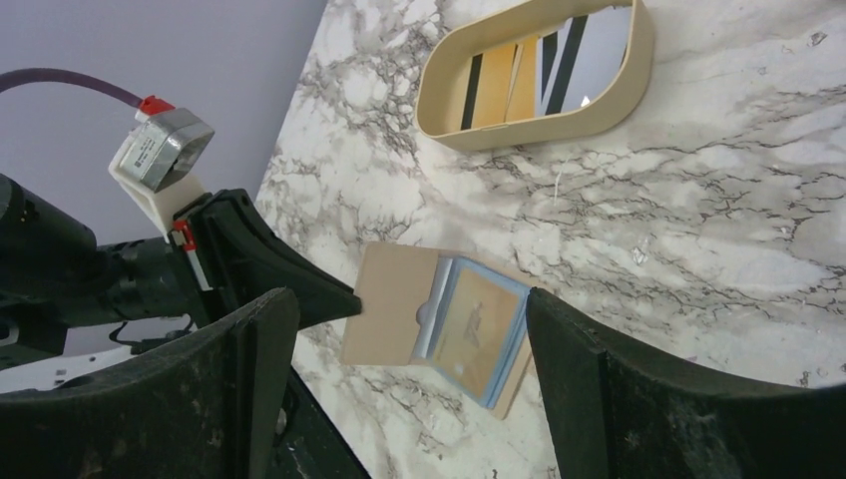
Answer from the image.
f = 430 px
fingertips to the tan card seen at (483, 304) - 8 inches
